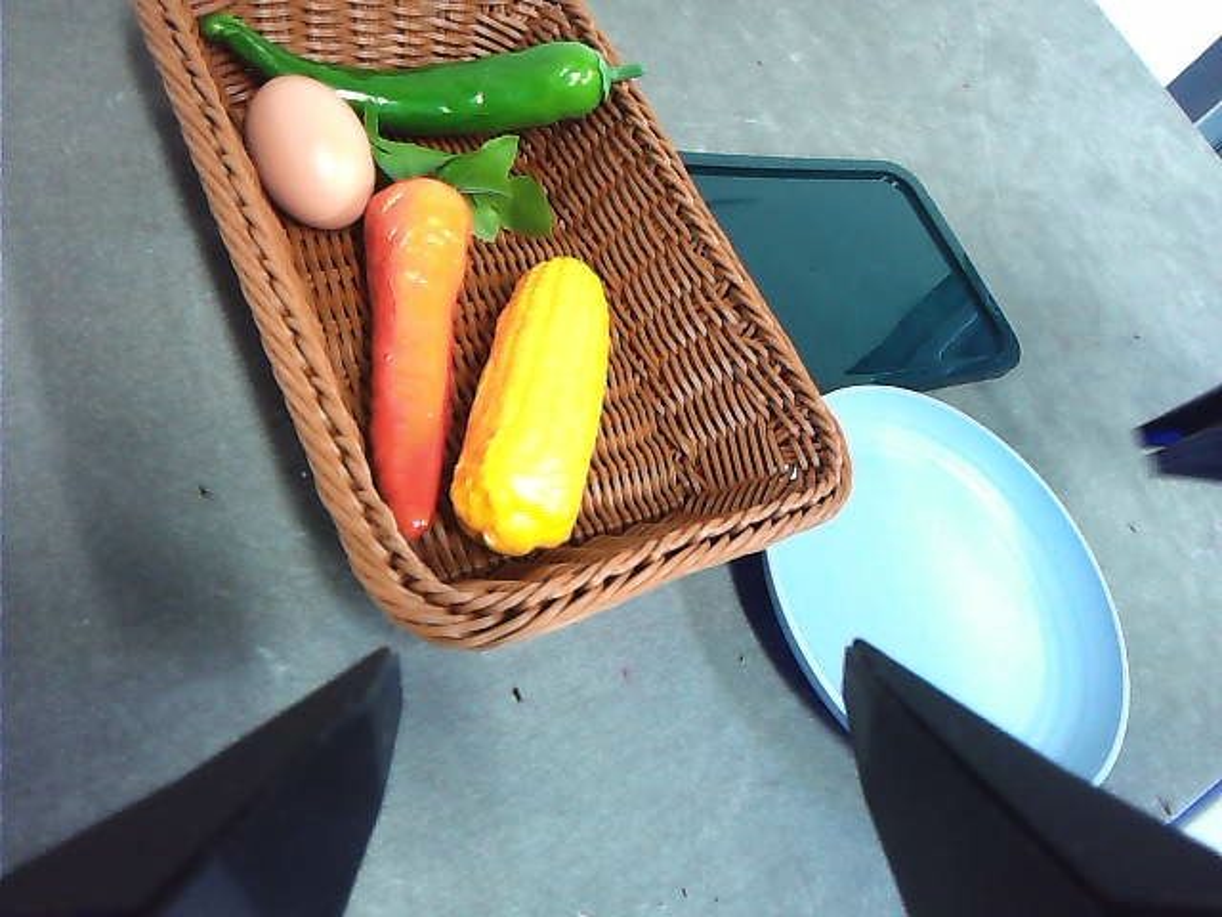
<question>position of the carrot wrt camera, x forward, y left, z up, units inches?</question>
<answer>(12.1, 3.0, 1.7)</answer>
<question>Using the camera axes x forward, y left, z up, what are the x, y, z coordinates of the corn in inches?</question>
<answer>(11.6, 1.2, 0.7)</answer>
